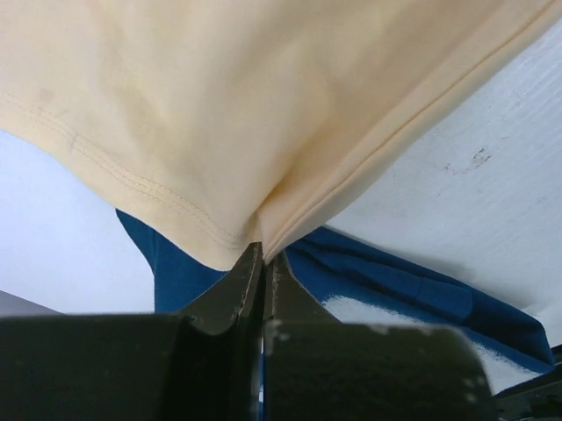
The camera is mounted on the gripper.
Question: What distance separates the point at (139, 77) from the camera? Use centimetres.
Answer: The point at (139, 77) has a depth from the camera of 13.7cm.

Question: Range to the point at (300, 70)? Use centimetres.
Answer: The z-distance from the camera to the point at (300, 70) is 12.2cm.

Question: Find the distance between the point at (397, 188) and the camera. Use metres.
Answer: The distance from the camera to the point at (397, 188) is 0.150m.

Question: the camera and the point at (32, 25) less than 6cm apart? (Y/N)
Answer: N

